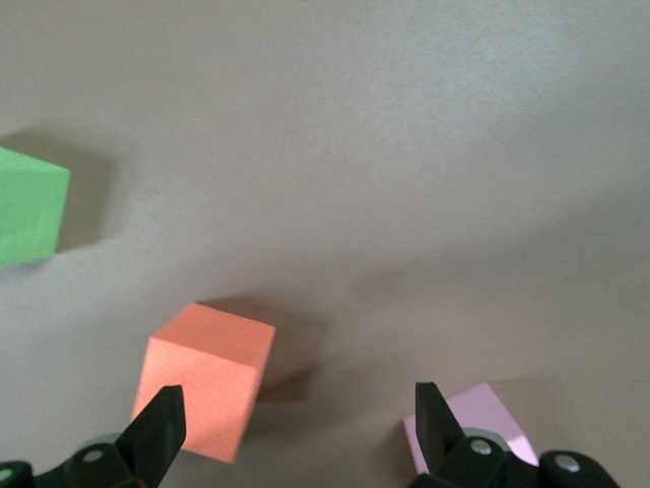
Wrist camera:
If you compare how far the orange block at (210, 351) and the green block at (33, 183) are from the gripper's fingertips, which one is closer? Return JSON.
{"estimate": "orange block"}
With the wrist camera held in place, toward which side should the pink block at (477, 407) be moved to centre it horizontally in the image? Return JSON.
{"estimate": "left"}
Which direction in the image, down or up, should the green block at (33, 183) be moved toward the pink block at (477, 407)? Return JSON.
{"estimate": "down"}
